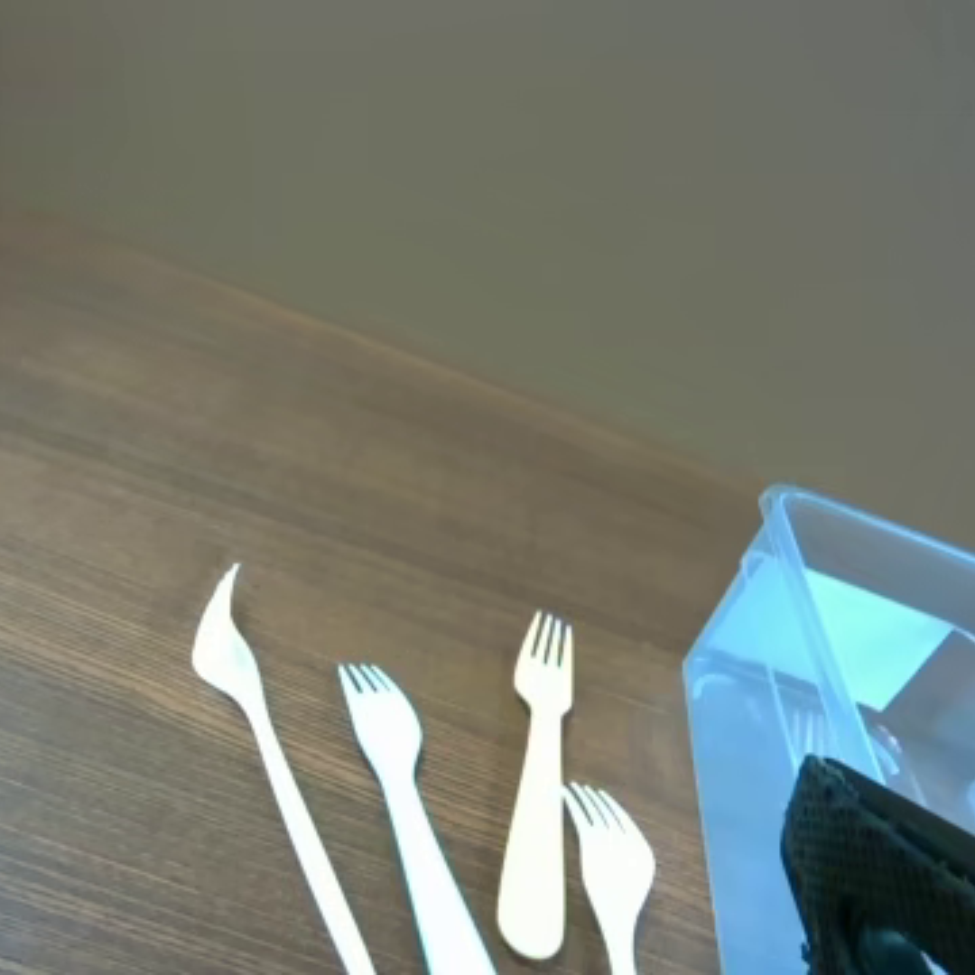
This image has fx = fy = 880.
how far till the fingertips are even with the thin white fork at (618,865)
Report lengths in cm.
In the gripper's forward direction, the gap from the tips to the thin white fork at (618,865) measures 13.9 centimeters.
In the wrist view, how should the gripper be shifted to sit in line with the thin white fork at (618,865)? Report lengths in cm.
Aligning the claw with the thin white fork at (618,865) in the tool frame takes 8.4 centimeters right and 17.1 centimeters down.
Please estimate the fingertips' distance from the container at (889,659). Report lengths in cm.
The Euclidean distance from the gripper fingertips to the container at (889,659) is 39.3 centimeters.
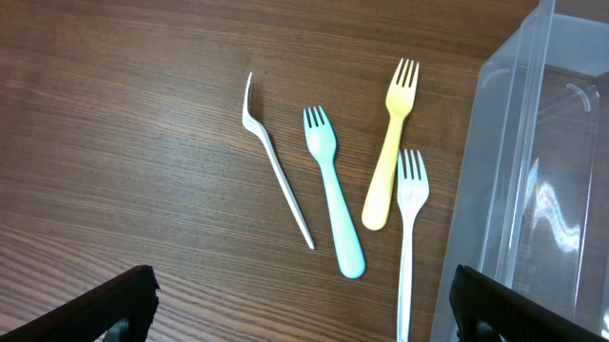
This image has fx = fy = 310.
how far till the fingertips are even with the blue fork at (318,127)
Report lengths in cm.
In the gripper's forward direction, the gap from the tips to the blue fork at (318,127) measures 19.6 centimeters.
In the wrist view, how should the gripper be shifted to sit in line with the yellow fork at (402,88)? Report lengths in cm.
Aligning the claw with the yellow fork at (402,88) in the tool frame takes 9.1 centimeters right and 1.6 centimeters up.
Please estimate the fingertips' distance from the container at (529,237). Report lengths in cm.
The Euclidean distance from the gripper fingertips to the container is 26.4 centimeters.
